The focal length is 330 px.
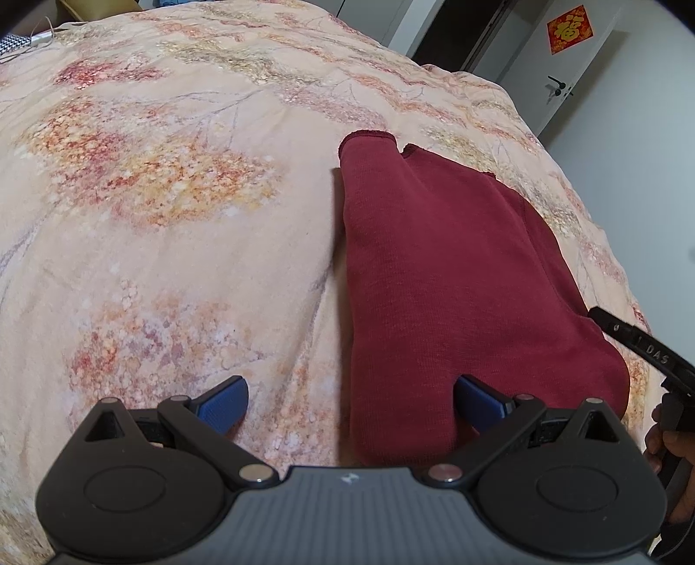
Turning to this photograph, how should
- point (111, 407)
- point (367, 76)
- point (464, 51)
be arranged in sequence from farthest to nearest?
point (464, 51) > point (367, 76) > point (111, 407)

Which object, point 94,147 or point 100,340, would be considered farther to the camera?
point 94,147

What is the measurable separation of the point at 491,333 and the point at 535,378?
0.136ft

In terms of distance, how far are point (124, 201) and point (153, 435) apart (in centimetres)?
17.1

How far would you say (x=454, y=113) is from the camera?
615mm

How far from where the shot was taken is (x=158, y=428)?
0.082 m

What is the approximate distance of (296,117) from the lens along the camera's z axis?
33.2 cm

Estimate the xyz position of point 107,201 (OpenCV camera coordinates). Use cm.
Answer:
(-16.8, -6.9, 16.7)

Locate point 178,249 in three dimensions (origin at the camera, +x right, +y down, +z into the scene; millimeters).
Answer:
(-106, -31, 176)

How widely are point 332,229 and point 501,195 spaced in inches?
6.38

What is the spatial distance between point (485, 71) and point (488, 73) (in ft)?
0.253

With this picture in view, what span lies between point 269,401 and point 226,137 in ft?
0.788

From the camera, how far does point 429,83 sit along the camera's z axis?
2.630ft

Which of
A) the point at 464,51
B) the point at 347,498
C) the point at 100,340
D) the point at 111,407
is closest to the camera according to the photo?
the point at 347,498

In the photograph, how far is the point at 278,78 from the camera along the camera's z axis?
0.396 m

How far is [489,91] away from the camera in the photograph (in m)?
1.002

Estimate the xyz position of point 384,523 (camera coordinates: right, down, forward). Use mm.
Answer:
(6, 39, 46)

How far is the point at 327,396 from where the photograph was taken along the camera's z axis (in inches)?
6.52

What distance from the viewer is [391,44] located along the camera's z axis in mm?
2012

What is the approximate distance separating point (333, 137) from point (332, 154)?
42mm

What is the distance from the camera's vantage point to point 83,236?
0.477 ft

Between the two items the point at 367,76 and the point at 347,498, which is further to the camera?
the point at 367,76

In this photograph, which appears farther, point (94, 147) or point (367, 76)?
point (367, 76)
